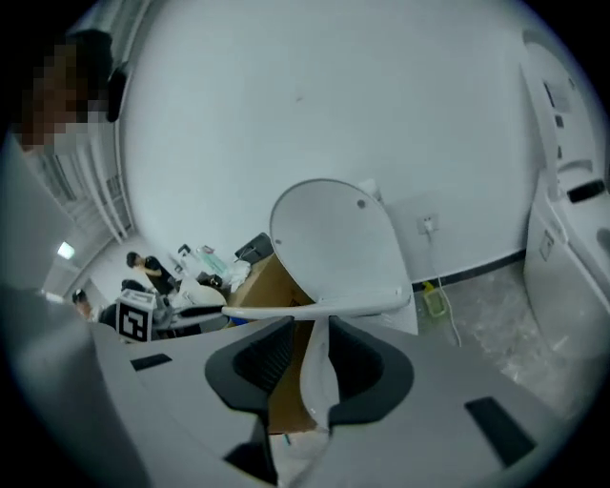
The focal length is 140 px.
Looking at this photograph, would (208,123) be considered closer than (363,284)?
No

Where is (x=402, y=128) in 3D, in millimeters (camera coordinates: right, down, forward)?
(283, -342, 309)

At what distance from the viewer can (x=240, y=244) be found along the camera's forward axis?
3.085 feet

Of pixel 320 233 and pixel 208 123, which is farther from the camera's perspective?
pixel 208 123

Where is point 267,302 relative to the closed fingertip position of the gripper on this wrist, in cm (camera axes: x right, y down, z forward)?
(-14.4, 17.3, 41.3)

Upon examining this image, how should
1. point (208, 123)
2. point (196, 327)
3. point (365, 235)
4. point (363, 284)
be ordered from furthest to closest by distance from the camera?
point (208, 123) → point (363, 284) → point (365, 235) → point (196, 327)

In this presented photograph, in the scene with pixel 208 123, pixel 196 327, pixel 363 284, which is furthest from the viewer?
pixel 208 123

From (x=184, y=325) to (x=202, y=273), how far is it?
526mm

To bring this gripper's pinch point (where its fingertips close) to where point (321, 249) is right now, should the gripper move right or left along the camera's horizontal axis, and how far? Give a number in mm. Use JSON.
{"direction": "right", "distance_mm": 49}

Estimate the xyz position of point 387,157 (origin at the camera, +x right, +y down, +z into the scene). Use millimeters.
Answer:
(256, -274, 382)

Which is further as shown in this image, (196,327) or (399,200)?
(399,200)

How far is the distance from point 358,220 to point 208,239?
3.962 ft

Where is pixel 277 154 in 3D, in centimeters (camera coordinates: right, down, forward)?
(-11.2, -34.5, 50.0)

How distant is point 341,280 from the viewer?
1.469 ft

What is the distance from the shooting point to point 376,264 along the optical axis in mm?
356

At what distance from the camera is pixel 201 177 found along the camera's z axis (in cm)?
68.7

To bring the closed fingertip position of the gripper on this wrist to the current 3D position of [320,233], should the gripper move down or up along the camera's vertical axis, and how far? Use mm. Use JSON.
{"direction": "up", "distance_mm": 82}

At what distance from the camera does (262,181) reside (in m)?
0.597

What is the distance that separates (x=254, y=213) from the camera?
73.3cm

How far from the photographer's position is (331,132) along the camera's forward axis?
1.295 ft

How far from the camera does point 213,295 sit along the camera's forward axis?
46.2 centimetres

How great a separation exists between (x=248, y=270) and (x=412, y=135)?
827mm

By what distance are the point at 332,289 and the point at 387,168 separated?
45.2 cm

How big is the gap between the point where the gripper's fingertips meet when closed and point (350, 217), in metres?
0.262

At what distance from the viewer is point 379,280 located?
385 mm

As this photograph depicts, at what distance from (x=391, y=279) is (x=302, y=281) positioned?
0.299 meters

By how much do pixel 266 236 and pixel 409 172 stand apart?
2.027ft
